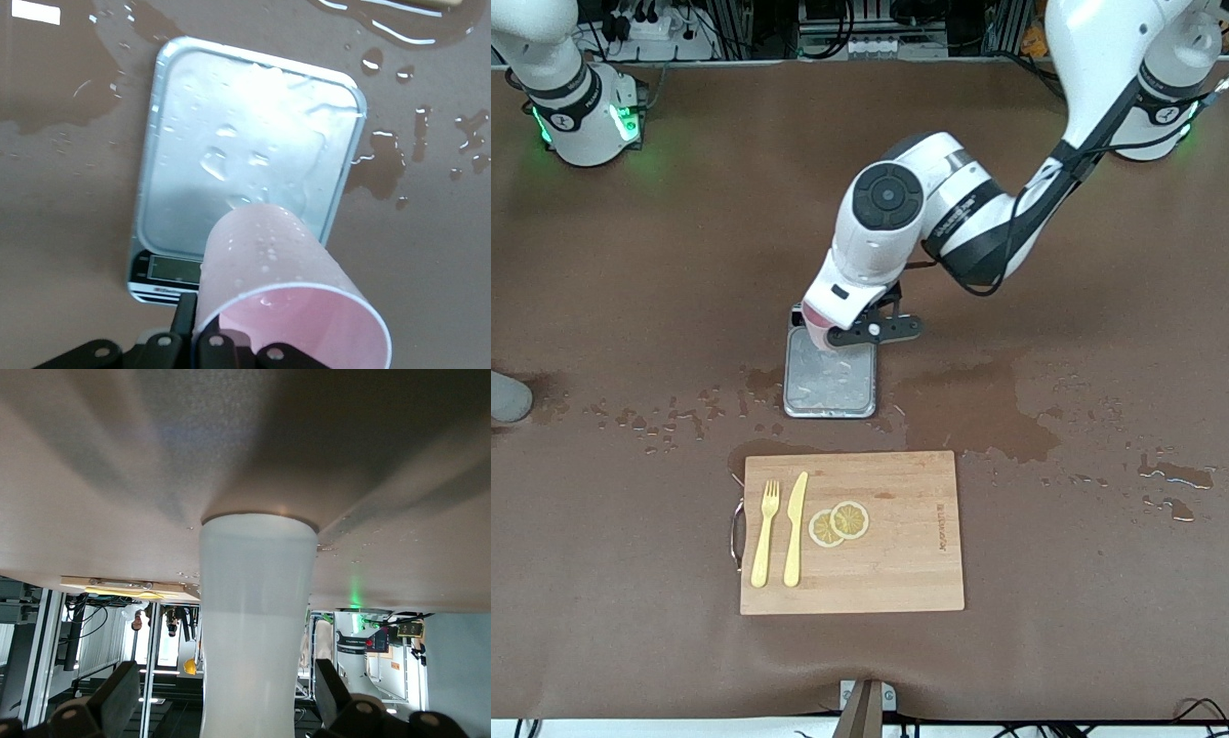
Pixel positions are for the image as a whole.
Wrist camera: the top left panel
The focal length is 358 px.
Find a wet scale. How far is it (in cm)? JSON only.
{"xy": [246, 153], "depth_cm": 24.2}
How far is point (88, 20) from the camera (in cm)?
24.3
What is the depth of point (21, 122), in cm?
25.8
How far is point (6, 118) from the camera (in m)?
0.256
